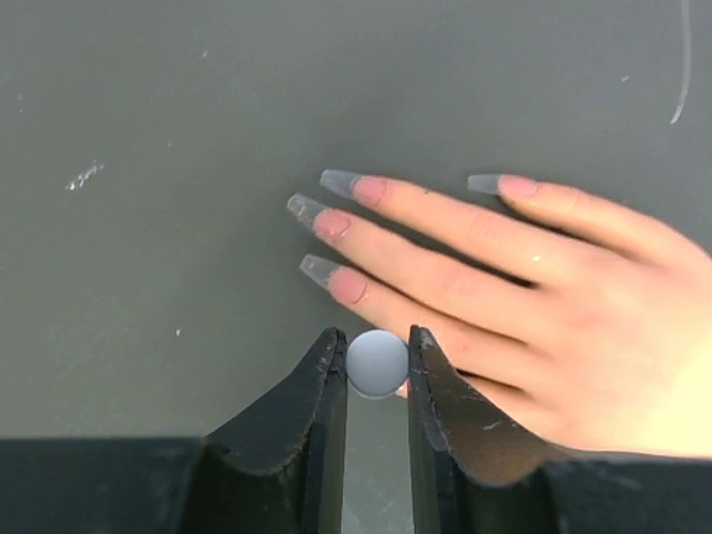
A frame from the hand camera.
What distance is point (x=614, y=388) from the camera at? Measure in centimetres. Leave out the unit. Answer: 18.0
What's the camera's distance to point (x=104, y=412)? Measure in centimetres. Leave out the unit. Answer: 18.4
How far away from the viewer does point (x=104, y=342) sit? Measure in centimetres. Leave out the unit. Answer: 18.6
What's the straight distance from point (x=104, y=342) over to point (x=572, y=3)? Measure in centimetres. Leave out the unit. Answer: 21.5
